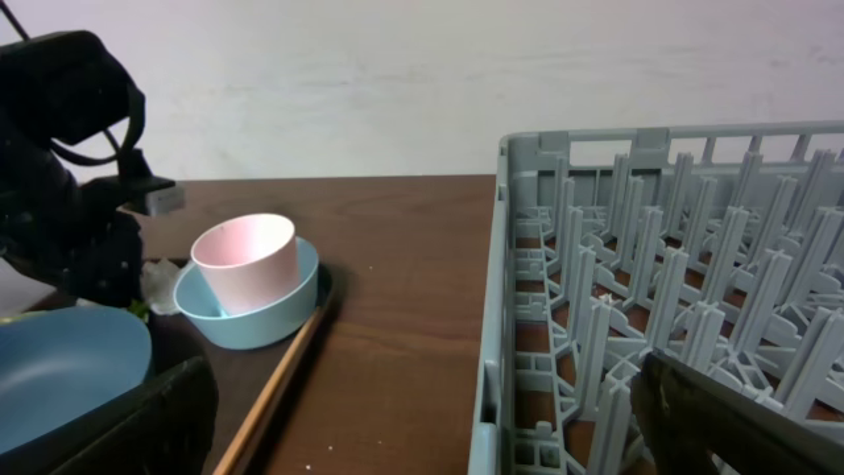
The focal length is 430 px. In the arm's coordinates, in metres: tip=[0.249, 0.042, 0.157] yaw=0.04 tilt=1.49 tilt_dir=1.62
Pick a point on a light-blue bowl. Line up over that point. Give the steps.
Light-blue bowl: pixel (256, 329)
Spot straight below the gripper: below the picture
Offset right in the picture ~ -0.140 m
Offset up in the picture ~ 0.182 m
Picture right, in the arm's axes = (cos(yaw), sin(yaw)) = (cos(0.04), sin(0.04)) = (0.999, 0.040)
Picture up, in the arm's axes = (-sin(yaw), cos(yaw)) = (-0.040, 0.999)
Move = offset right * picture right + offset up * picture up = -0.140 * (0.999, 0.040) + 0.182 * (-0.040, 0.999) = (-0.147, 0.176) m
Target = tip + move = (0.249, 0.042) + (-0.147, 0.176) = (0.102, 0.218) m
Distance to move = sqrt((-0.147)**2 + 0.176**2) = 0.229 m
Lined up before moving (within 0.02 m)? 0.229 >= 0.02, so no
